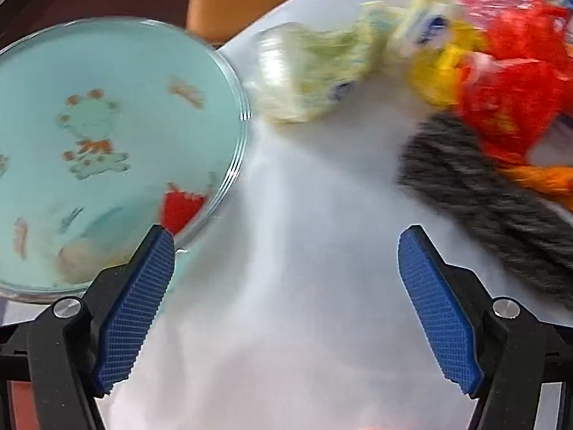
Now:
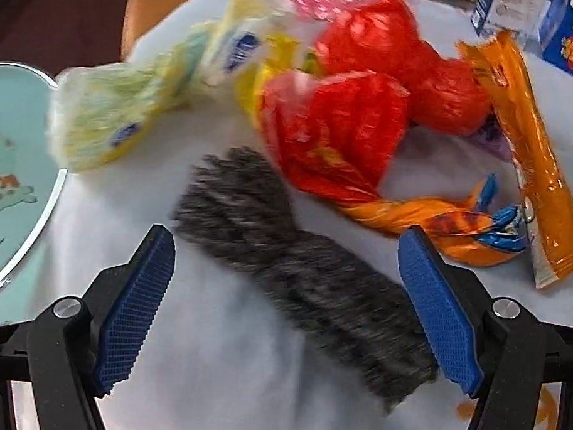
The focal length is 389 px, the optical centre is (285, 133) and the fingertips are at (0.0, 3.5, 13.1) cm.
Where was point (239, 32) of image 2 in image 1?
[431, 14]
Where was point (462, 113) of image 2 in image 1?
out of view
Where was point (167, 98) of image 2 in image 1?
[365, 63]
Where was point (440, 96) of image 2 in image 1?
out of view
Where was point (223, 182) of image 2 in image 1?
[449, 135]
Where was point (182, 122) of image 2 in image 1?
[364, 88]
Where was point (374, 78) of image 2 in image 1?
[540, 64]
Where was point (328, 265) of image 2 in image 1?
[535, 204]
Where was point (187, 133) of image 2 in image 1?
[372, 98]
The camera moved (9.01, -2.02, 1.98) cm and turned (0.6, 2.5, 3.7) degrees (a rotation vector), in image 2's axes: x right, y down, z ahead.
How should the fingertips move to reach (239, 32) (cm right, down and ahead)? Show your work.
Match in image 1: (431, 14)
Lens distortion: too large to triangulate
Estimated depth ≈ 18.0 cm
Right of the camera = (x - centre x) × depth / focal length = (239 - 285) × 18.0 / 389 = -2.1 cm
Down from the camera = (y - centre y) × depth / focal length = (32 - 133) × 18.0 / 389 = -4.7 cm
From the fingertips = (right, down, depth) - fingertips = (-2.1, -4.7, 18.0) - (0.0, 3.5, 13.1) = (-2.1, -8.2, 4.9) cm
Is that point where the fingertips would close? no
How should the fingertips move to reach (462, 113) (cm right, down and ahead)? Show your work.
Match in image 1: out of view, so can't triangulate
Estimated depth ≈ 17.2 cm
Right of the camera ≈ 8.4 cm
Down from the camera ≈ -0.9 cm
From the fingertips = (right, down, depth) - fingertips = (8.4, -0.9, 17.2) - (0.0, 3.5, 13.1) = (8.4, -4.4, 4.1) cm
Is that point where the fingertips would close? no
